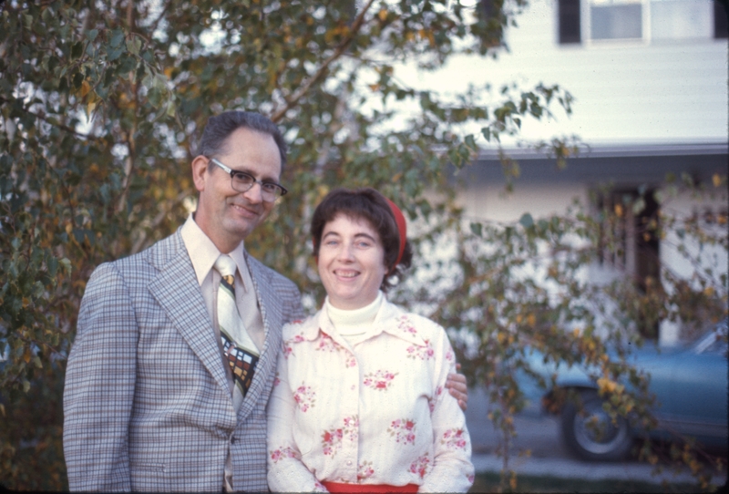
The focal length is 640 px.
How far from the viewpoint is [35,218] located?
2893 mm

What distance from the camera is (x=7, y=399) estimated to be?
2686 mm

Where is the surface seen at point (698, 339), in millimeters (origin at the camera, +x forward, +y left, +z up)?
(5617, -2930, -811)

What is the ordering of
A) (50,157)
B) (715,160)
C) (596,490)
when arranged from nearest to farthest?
(50,157) → (596,490) → (715,160)

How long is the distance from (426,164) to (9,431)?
280cm

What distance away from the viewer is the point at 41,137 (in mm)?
2797

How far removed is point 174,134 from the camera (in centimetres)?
383

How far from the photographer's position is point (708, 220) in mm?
4129

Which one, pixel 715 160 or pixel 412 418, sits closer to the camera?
pixel 412 418

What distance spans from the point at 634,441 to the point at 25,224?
6075mm

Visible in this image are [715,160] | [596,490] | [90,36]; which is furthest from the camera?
[715,160]

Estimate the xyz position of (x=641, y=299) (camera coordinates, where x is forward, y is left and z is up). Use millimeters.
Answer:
(4156, -1795, -340)

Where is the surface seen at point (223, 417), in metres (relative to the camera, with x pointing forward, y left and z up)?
(2.20, 0.48, -0.59)

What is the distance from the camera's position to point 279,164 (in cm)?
260

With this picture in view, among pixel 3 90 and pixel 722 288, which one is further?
pixel 722 288

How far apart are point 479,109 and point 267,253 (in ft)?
5.70

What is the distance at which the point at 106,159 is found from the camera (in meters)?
3.55

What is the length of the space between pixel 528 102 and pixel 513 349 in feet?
5.01

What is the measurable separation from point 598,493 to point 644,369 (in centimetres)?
169

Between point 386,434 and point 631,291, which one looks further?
point 631,291

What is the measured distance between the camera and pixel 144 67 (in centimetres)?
226

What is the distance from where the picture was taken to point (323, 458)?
7.82 ft

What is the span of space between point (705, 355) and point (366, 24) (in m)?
4.23
